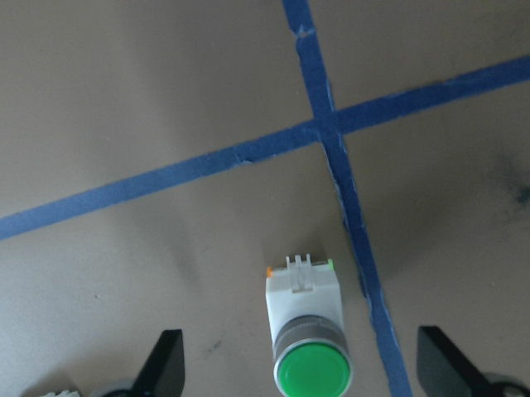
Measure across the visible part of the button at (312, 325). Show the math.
Actual size ≈ 2.8 cm
Opposite edges: (270, 330), (343, 322)
Size in the image = √((343 - 270)² + (330 - 322)²) = 73 px
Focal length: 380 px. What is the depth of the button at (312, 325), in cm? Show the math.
Distance from the camera = focal length × actual size / size in the image = 380 × 2.8 / 73 = 14.6 cm
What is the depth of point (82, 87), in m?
0.162
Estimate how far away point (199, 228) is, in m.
0.179
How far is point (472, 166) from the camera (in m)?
0.172
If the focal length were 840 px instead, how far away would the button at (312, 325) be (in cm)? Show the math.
Distance from the camera = focal length × actual size / size in the image = 840 × 2.8 / 73 = 32.2 cm
